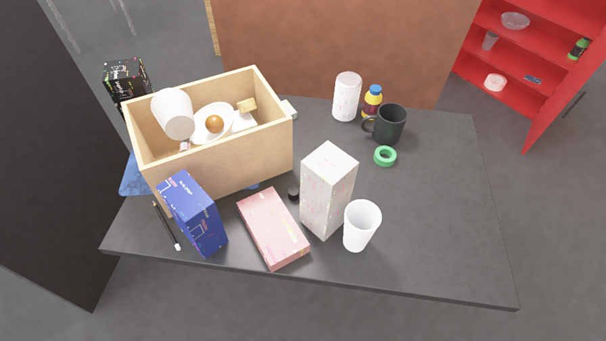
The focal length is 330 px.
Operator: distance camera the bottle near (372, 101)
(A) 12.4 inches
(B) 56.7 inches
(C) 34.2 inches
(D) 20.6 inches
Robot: C
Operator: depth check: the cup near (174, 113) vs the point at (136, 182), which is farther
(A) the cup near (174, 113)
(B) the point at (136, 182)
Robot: B
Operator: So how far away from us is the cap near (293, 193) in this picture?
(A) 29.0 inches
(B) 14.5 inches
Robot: A
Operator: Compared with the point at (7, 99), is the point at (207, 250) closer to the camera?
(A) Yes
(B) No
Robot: A
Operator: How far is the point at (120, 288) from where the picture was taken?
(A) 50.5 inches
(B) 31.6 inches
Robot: A
